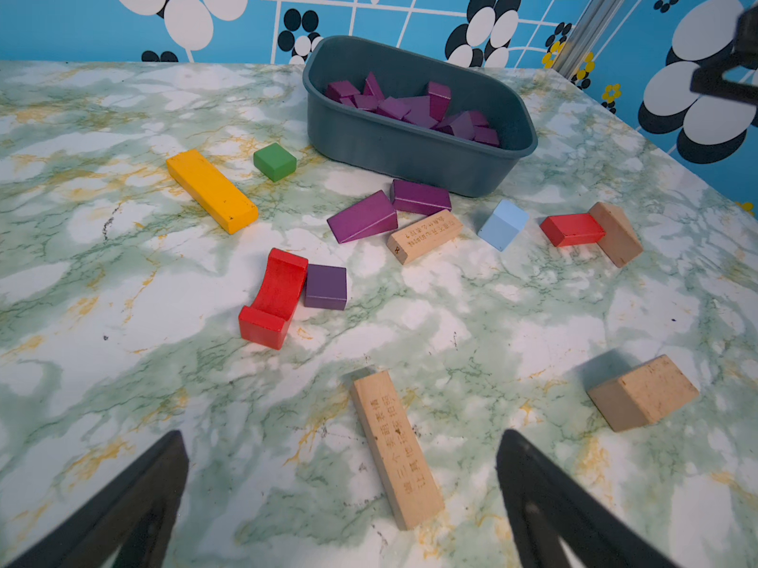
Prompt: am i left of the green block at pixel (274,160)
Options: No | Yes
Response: No

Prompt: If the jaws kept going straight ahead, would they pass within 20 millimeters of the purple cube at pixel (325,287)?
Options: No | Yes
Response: No

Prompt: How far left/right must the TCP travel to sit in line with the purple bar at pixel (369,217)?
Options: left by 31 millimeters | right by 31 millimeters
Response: right by 31 millimeters

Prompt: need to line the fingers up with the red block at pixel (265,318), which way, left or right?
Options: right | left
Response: left

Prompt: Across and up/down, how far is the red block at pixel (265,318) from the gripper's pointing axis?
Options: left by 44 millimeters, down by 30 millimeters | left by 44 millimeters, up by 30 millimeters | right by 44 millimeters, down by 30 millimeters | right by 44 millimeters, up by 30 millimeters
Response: left by 44 millimeters, down by 30 millimeters

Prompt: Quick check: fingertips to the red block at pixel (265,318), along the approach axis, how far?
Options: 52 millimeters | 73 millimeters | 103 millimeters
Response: 103 millimeters

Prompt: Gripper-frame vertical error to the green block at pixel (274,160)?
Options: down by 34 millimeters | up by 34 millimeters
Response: up by 34 millimeters

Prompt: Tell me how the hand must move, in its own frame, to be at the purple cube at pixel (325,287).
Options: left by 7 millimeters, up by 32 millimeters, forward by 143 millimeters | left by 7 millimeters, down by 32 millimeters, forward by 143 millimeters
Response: left by 7 millimeters, down by 32 millimeters, forward by 143 millimeters

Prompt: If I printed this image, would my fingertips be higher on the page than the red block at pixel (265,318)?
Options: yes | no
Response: no

